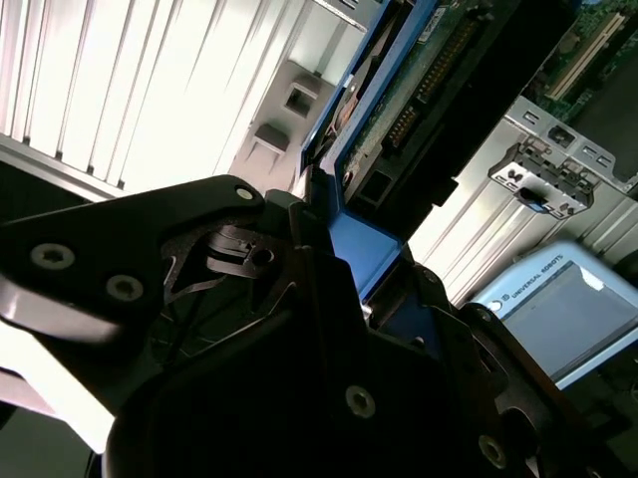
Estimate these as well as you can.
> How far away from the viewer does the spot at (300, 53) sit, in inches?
From the viewpoint of this photo, the spot at (300, 53) is 16.5 inches away.
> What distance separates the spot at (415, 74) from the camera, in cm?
The distance between the lens and the spot at (415, 74) is 12.6 centimeters.
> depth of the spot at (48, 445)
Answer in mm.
The range from the camera to the spot at (48, 445) is 1555 millimeters.
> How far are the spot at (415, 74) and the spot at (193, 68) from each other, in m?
The spot at (415, 74) and the spot at (193, 68) are 0.373 meters apart.
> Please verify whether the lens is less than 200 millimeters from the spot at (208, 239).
yes
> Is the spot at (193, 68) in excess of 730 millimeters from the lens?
no
